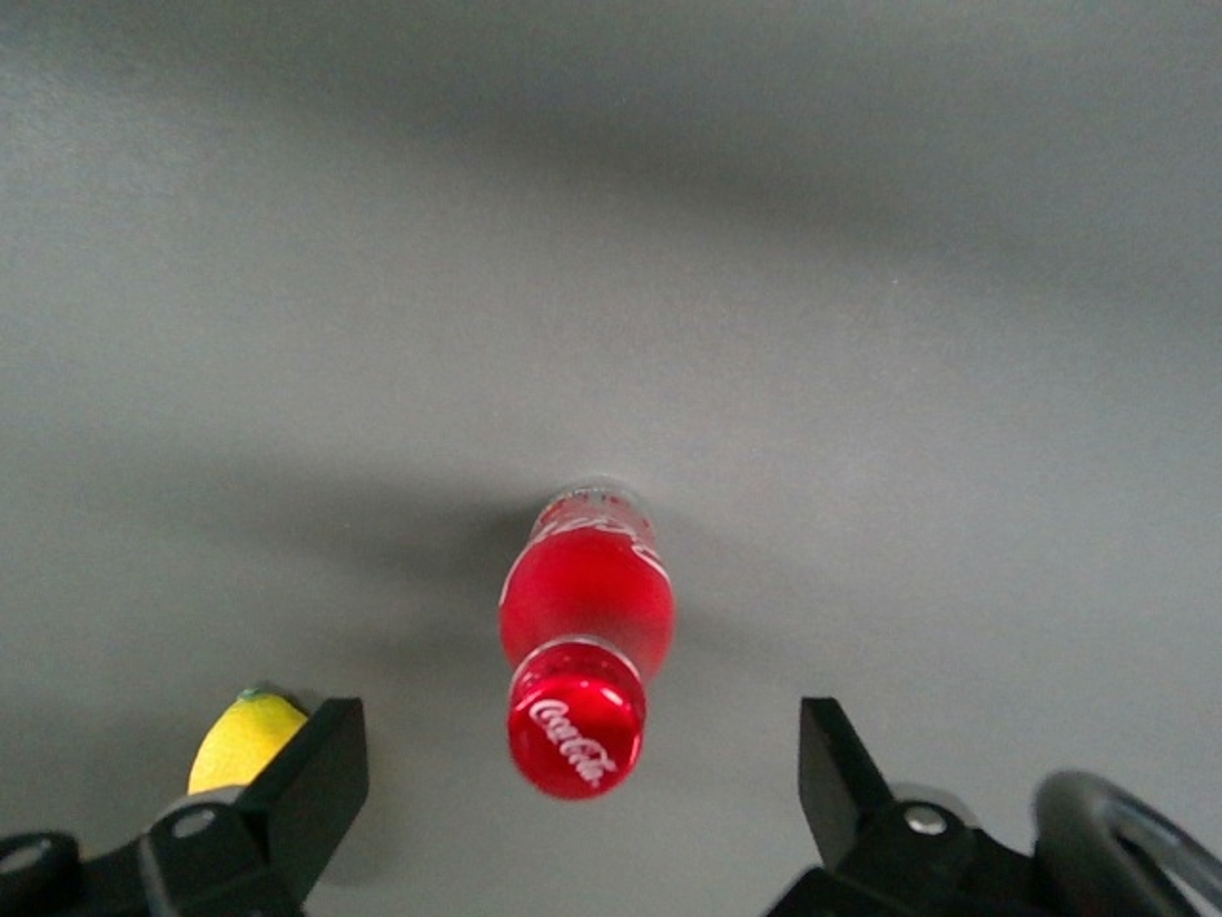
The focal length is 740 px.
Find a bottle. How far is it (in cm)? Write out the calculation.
Position in the image: (587, 602)
Endpoints: (503, 640), (671, 640)
Size in pixels = 671 - 503 = 168 px
True size ≈ 4.3 cm
Distance = focal length * true size / size in pixels = 740 * 4.3 / 168 = 18.9 cm
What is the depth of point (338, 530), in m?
0.314
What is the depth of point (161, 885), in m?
0.083
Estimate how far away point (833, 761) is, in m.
0.111
